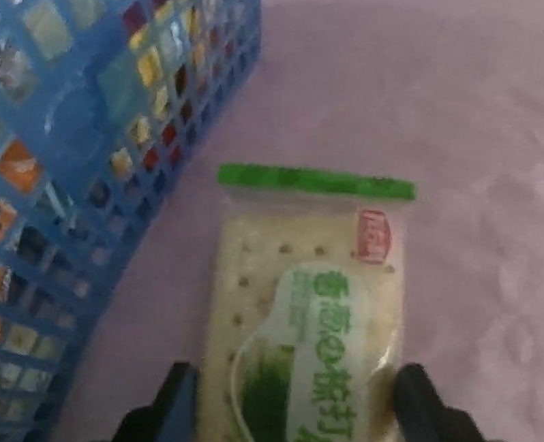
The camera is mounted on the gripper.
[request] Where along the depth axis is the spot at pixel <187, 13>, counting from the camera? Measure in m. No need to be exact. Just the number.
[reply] 0.13
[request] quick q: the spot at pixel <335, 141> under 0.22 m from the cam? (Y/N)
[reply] Y
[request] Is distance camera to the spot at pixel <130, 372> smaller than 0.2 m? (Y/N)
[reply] Y
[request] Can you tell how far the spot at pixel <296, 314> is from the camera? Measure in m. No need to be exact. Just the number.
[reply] 0.12
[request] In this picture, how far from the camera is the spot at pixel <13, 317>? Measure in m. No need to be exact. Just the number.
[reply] 0.10
